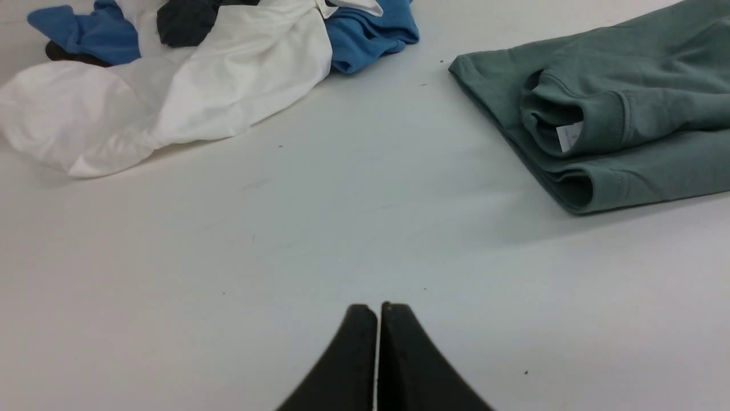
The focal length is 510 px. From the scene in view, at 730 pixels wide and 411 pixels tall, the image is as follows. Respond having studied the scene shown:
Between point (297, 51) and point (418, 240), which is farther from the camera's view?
point (297, 51)

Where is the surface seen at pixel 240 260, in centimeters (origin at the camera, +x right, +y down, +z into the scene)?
(-7.9, 3.0, 32.0)

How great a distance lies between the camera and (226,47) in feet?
1.47

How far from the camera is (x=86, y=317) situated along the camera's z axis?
0.30 metres

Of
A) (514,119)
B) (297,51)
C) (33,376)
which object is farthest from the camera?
(297,51)

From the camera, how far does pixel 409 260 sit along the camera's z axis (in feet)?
0.99

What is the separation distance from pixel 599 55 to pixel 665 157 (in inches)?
5.60

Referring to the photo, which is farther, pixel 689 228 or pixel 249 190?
pixel 249 190

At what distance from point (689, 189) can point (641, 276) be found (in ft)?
0.23

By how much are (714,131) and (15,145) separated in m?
0.51

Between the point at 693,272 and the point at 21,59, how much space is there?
2.281 feet

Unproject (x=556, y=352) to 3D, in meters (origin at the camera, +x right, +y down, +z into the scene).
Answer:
(0.090, 0.067, 0.246)

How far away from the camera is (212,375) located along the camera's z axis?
0.857ft

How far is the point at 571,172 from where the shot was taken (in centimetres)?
30.7

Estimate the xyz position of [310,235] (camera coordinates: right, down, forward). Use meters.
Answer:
(-0.037, 0.015, 0.329)

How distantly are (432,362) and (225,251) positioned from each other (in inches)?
10.27

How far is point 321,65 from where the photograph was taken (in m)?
0.47

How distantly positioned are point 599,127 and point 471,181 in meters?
0.08

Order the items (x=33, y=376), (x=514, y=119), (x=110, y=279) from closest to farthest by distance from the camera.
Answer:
1. (x=33, y=376)
2. (x=110, y=279)
3. (x=514, y=119)

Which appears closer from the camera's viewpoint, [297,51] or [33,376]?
[33,376]

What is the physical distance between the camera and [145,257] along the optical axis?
1.095ft

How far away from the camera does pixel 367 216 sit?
0.34 meters

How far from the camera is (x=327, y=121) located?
43.3cm
